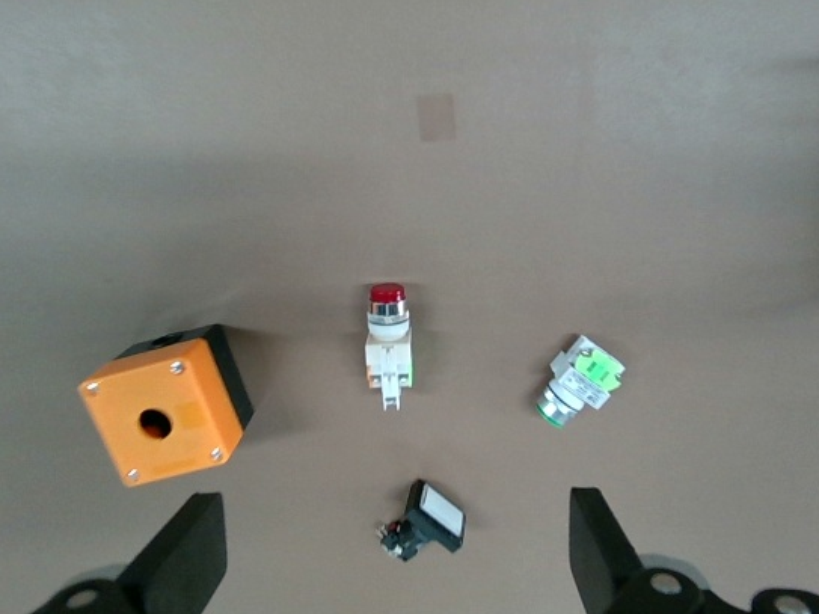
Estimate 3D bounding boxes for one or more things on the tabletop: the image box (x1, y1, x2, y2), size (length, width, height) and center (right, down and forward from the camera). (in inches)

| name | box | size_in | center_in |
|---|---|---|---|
| orange black control box | [78, 324, 253, 486] | [3.2, 3.1, 2.5] | [-6.2, 2.4, 16.0] |

